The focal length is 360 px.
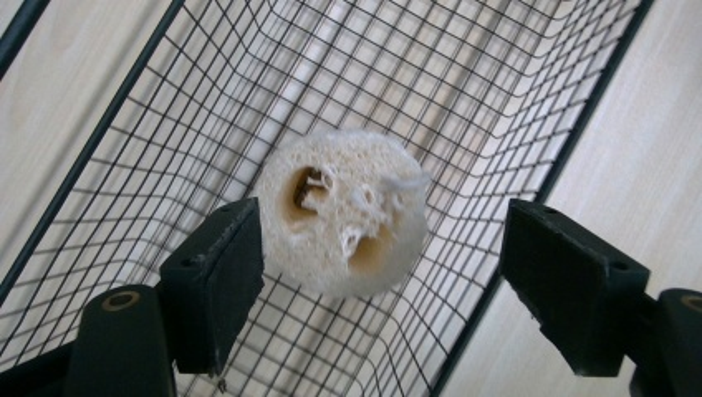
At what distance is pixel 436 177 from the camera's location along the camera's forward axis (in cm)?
20.3

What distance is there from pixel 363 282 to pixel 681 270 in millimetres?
207

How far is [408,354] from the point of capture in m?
0.202

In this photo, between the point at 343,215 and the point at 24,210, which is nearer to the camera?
the point at 343,215

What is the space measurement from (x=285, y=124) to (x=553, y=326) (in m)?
0.161

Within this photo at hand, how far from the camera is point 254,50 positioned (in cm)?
20.0

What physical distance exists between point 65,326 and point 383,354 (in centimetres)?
17.3

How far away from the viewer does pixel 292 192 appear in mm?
123

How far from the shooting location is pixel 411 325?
20.2 centimetres

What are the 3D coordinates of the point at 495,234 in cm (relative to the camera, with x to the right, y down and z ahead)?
(8.3, 2.0, 20.5)

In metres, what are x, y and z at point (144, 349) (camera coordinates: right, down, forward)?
(-0.030, 0.022, 0.052)

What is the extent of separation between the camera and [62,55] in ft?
0.647

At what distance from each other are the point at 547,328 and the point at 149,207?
0.195 meters

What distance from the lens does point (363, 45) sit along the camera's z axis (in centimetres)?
20.2

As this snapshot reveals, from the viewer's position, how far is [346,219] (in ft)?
0.398

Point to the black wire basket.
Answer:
(532,108)

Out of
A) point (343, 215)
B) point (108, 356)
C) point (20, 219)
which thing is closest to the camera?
point (108, 356)

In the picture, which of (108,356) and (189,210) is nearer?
(108,356)
